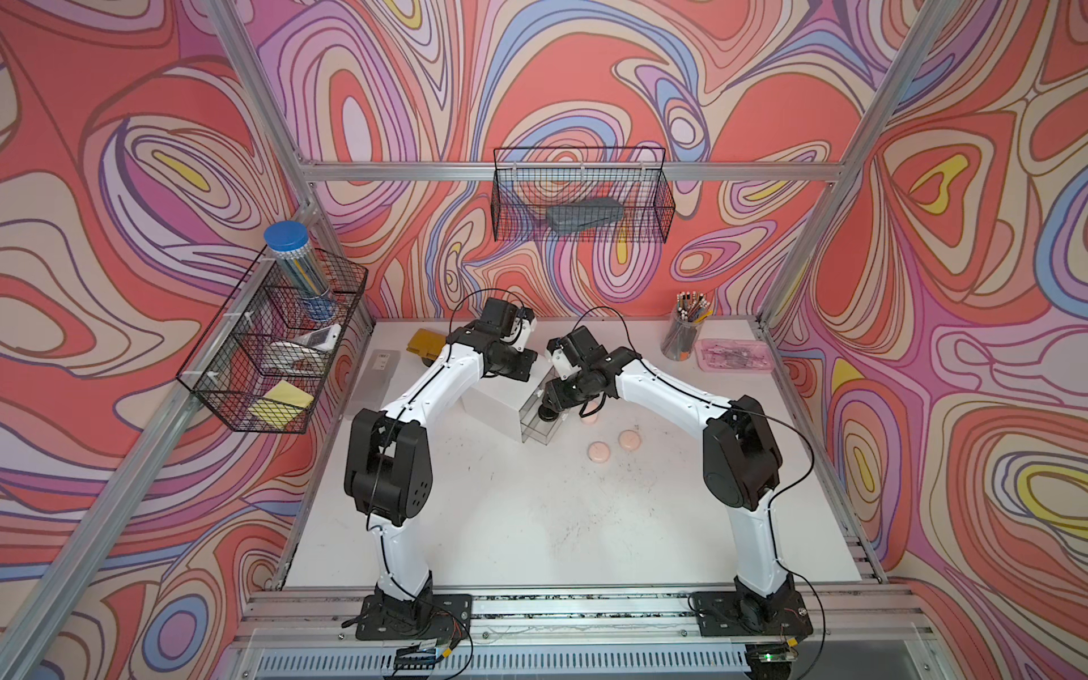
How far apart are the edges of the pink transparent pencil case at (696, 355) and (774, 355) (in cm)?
22.7
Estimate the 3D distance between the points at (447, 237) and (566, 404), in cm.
54.8
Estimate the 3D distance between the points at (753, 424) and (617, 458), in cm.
44.6
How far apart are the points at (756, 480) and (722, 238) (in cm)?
71.4
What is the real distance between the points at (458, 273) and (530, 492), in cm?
61.7
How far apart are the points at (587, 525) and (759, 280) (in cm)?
83.0
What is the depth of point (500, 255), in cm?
110.5
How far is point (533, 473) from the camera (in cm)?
93.0
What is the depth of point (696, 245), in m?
1.091
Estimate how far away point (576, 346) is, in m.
0.757
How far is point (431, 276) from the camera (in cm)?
115.1
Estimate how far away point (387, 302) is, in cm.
121.6
